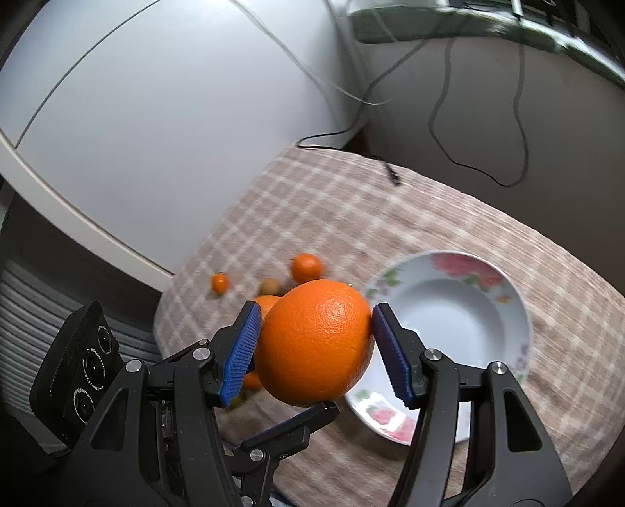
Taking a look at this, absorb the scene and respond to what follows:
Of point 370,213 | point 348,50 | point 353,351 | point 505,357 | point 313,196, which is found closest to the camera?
point 353,351

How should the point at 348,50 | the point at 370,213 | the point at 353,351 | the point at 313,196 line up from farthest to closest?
the point at 348,50 > the point at 313,196 > the point at 370,213 > the point at 353,351

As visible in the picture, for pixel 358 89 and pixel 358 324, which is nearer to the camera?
pixel 358 324

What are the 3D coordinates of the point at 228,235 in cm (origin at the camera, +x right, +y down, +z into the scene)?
(-14.2, -1.8, 38.4)

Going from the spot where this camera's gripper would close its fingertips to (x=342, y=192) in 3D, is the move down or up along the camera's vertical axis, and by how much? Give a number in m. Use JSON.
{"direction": "up", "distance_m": 0.114}

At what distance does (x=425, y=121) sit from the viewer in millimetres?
459

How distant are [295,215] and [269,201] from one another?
0.064 meters

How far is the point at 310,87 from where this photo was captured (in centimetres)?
42.9

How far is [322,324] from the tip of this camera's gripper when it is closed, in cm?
1.7

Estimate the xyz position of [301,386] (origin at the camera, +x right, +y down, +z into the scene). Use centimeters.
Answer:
(-0.6, 6.9, 10.5)

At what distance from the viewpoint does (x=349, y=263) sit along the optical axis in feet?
0.947

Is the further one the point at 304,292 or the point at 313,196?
the point at 313,196

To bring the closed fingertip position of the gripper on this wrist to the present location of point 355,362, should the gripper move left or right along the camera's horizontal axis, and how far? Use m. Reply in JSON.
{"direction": "right", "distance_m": 0.020}

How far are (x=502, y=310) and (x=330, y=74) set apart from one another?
542mm

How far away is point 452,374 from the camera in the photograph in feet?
0.207

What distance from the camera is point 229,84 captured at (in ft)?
1.036

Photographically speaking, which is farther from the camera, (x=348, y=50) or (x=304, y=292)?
(x=348, y=50)

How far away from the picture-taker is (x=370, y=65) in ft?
1.383

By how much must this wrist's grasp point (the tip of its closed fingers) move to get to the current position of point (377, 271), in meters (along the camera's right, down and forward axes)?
(0.073, -0.008, 0.143)

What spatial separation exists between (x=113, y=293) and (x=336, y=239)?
48.9cm

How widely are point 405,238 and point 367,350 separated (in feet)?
0.622

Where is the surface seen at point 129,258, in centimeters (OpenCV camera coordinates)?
(-31.7, 2.1, 32.6)

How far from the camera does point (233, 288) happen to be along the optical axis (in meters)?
0.330

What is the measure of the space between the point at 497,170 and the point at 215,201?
60.9 cm

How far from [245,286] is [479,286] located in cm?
29.0

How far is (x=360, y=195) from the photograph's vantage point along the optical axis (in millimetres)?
328

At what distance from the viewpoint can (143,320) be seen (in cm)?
47.6
